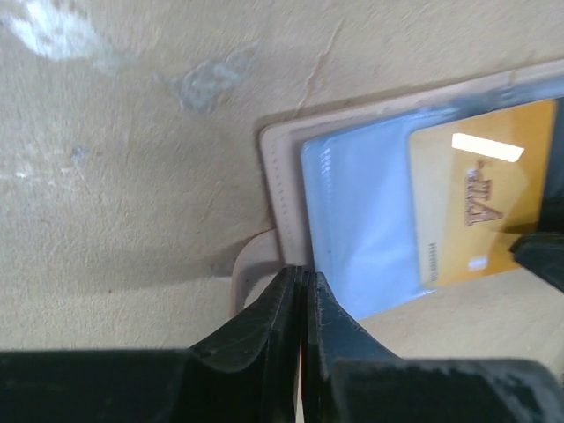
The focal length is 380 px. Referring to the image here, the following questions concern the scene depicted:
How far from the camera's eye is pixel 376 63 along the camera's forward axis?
0.411 ft

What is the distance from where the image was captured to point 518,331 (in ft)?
0.837

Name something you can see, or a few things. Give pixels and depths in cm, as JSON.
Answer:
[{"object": "light blue card", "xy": [358, 219], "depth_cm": 14.8}, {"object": "orange-tan card", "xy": [481, 203], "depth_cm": 15.2}]

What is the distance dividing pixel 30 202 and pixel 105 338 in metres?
0.062

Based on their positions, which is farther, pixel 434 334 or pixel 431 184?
pixel 434 334

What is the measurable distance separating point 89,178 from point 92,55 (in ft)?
0.116

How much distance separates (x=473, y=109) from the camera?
5.58 inches

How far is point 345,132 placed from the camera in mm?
132

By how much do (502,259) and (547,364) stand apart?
0.704ft

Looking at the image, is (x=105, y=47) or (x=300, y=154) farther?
(x=300, y=154)

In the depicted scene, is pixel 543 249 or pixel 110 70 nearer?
pixel 110 70

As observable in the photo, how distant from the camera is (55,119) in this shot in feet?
0.359

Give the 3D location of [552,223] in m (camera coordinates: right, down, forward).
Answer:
(0.124, 0.005, 0.161)

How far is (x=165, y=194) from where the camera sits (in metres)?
0.129

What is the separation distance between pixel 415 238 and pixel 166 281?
0.102 metres

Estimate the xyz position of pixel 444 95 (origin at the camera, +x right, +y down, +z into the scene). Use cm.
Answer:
(6.2, -4.4, 13.9)

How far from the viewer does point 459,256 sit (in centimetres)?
16.5

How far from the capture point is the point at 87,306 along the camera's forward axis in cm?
14.3
